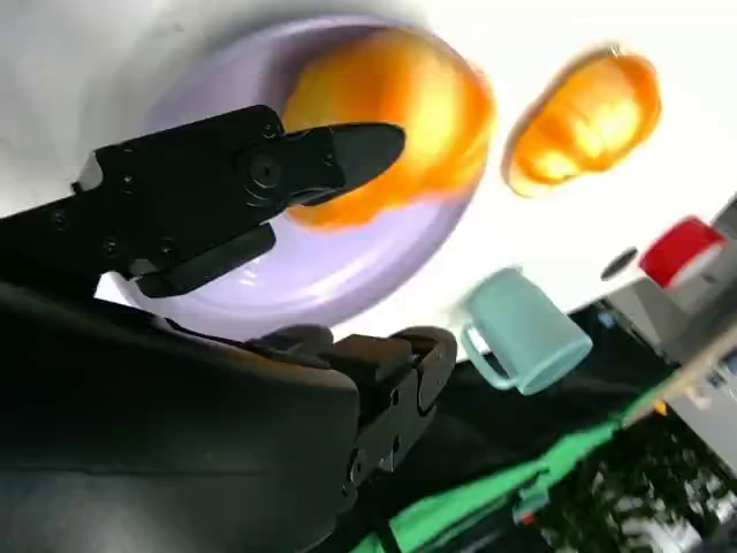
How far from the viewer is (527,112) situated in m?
0.29

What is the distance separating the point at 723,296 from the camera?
1.90 m

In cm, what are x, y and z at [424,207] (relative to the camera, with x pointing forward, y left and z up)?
(29.3, -3.6, 4.7)

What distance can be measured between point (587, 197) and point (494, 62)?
0.21 meters

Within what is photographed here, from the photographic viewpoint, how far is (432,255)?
1.041ft

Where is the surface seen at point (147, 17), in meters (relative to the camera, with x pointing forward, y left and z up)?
(0.153, 0.076, 0.090)

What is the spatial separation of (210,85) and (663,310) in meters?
2.42

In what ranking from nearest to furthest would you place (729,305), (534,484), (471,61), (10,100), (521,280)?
(10,100) → (471,61) → (521,280) → (534,484) → (729,305)

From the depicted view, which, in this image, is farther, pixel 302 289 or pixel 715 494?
pixel 715 494

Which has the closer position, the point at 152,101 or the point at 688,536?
the point at 152,101

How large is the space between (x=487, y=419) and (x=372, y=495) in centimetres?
26.8

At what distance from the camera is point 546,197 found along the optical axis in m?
0.37

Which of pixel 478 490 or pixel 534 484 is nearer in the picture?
pixel 478 490

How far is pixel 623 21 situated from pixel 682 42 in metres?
0.08

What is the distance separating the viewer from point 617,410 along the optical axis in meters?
0.92

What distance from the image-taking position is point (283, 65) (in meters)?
0.18

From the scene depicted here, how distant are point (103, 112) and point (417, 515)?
75.5 cm

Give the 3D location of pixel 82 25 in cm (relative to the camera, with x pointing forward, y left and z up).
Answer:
(14.6, 9.4, 8.4)

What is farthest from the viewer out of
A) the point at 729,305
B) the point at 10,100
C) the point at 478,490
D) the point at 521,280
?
the point at 729,305

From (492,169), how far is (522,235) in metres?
0.11

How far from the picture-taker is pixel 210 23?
0.16 meters

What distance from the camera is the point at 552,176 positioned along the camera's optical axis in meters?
0.29

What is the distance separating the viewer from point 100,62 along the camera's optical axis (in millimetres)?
156
